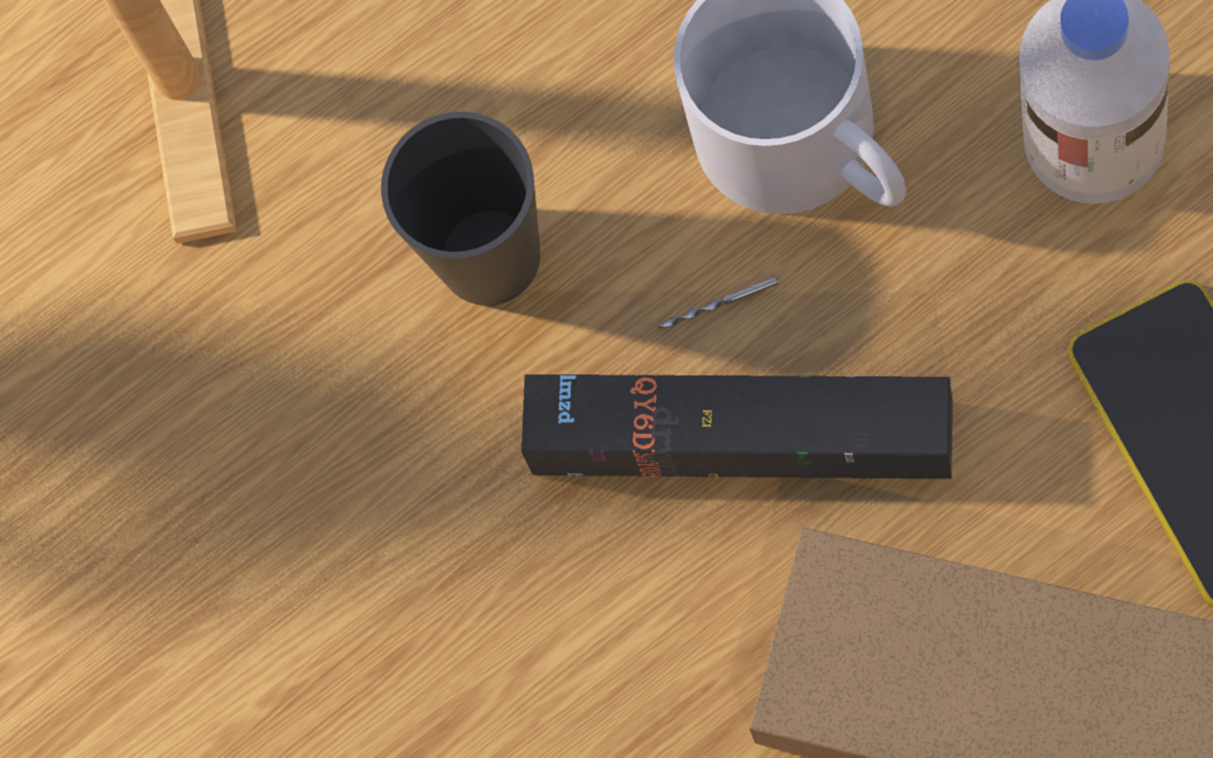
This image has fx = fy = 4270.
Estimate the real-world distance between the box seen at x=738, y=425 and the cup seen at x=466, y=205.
0.18 meters.

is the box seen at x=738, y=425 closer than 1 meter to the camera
No.

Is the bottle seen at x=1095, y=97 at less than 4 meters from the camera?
Yes.

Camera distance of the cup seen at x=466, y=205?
2.04 meters.

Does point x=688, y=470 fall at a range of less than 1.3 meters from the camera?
No.

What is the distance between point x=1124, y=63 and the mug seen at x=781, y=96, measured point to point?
0.21 meters.

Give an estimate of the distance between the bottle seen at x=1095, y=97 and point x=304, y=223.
0.40 meters.

